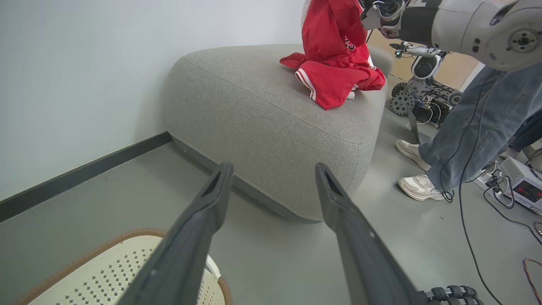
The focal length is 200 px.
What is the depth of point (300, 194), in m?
0.475
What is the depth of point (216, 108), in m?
0.476
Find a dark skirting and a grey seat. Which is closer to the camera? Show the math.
Dark skirting: pixel (85, 173), depth ≈ 50.1 cm
Grey seat: pixel (254, 106), depth ≈ 44.7 cm
Depths: 44.7 < 50.1
Closer to the camera: grey seat
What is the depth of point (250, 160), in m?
0.493
